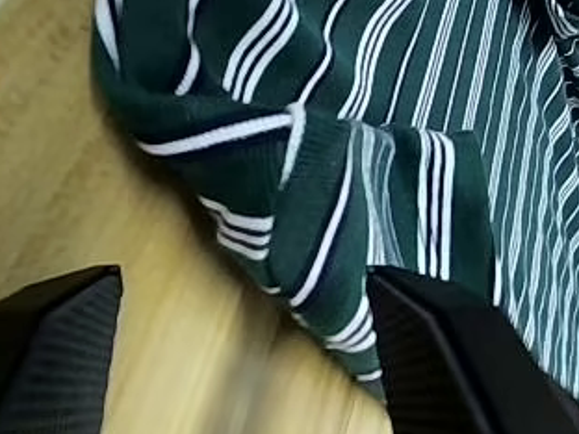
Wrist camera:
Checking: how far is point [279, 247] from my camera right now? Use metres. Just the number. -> 0.115
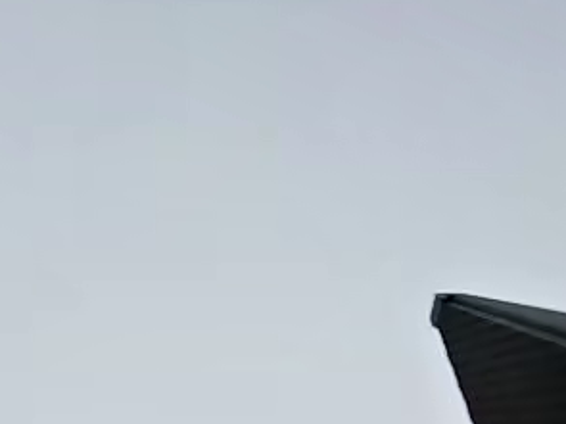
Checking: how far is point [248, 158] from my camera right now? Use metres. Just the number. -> 0.642
